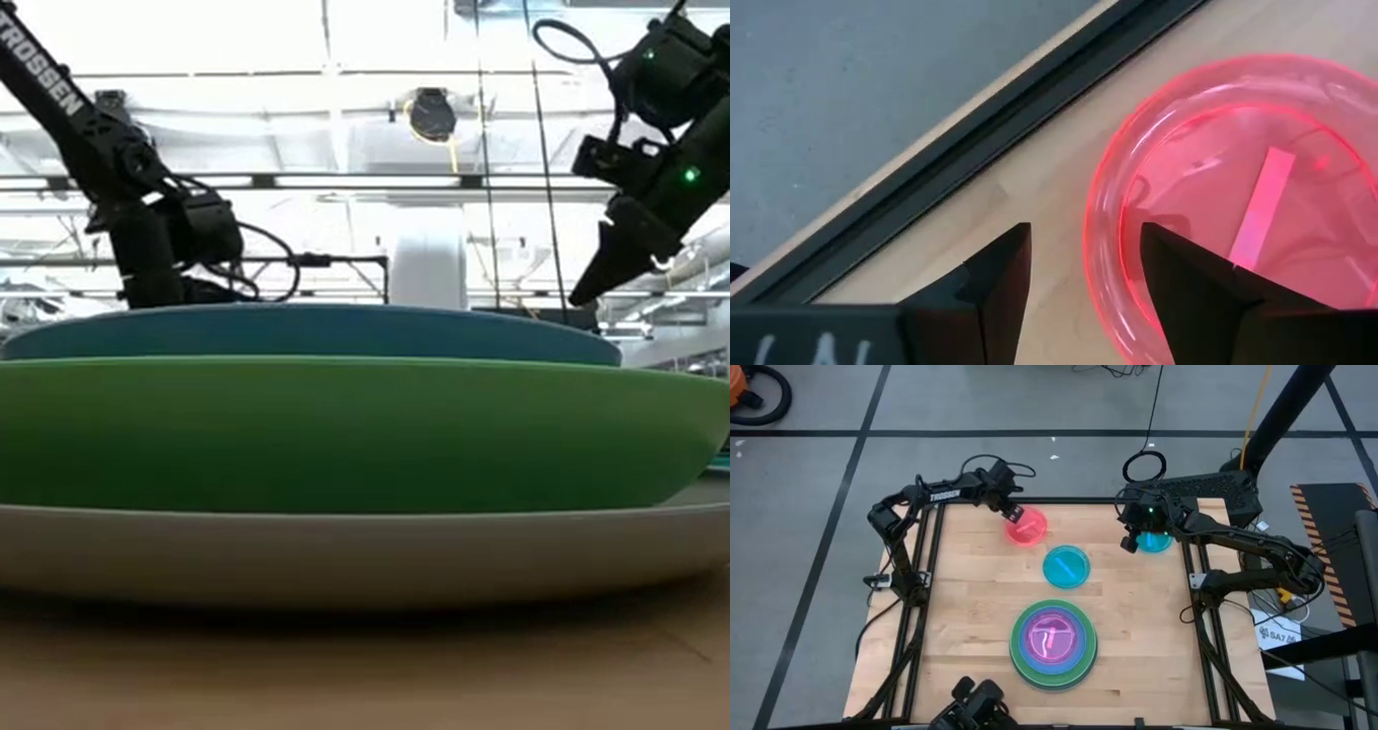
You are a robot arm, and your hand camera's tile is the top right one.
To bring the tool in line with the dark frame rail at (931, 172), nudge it left.
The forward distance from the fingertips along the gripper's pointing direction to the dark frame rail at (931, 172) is 39 mm.
